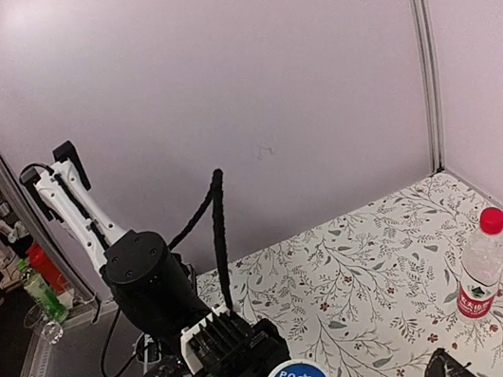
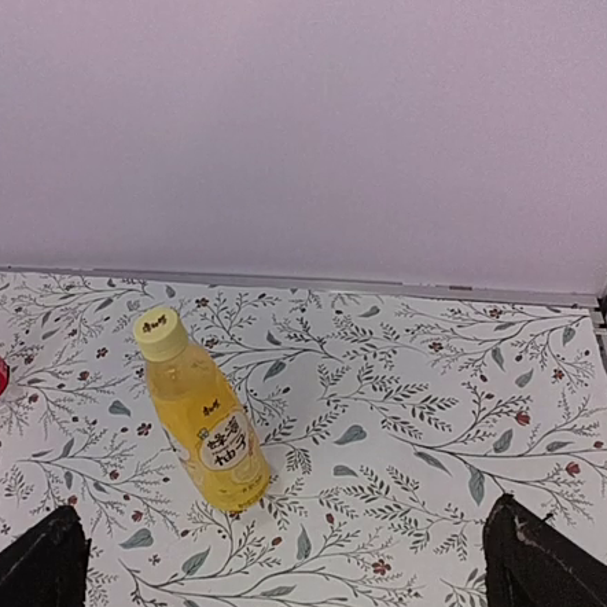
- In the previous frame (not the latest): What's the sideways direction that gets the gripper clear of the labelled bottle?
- left
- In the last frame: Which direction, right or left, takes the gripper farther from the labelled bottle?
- right
